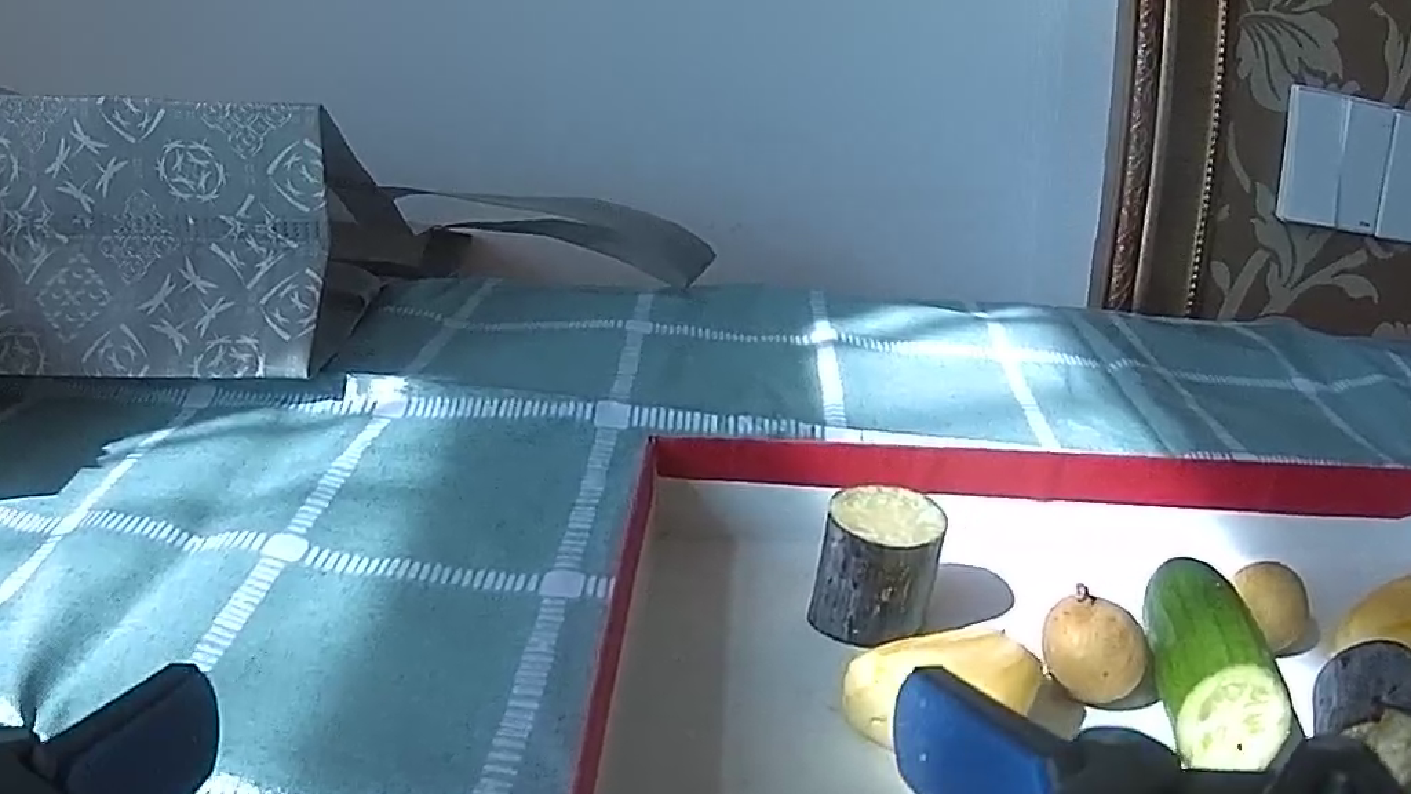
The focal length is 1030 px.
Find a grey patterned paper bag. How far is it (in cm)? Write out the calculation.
Position in the image: (126, 235)
Endpoints: (255, 375), (271, 105)
Apparent size = √((271 - 255)² + (375 - 105)²) = 270 px
Physical size ≈ 11.2 cm
Distance = focal length × physical size / apparent size = 1030 × 11.2 / 270 = 42.7 cm
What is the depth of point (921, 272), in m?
0.67
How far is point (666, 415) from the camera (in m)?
0.40
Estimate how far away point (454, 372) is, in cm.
44.6
